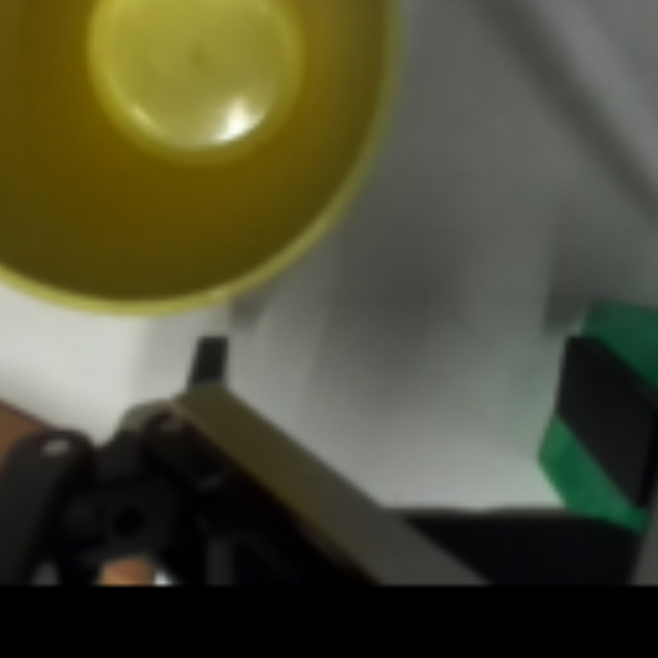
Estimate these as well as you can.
> What distance separates the yellow-green cup at (x=116, y=106) from point (x=391, y=417), in centimeters?
approximately 12.1 centimetres
> point (x=189, y=458) vs the yellow-green cup at (x=116, y=106), which is further away
the yellow-green cup at (x=116, y=106)
> Find the distance between point (x=59, y=344) and the camera. I need it in centimeters.
approximately 18.0 centimetres
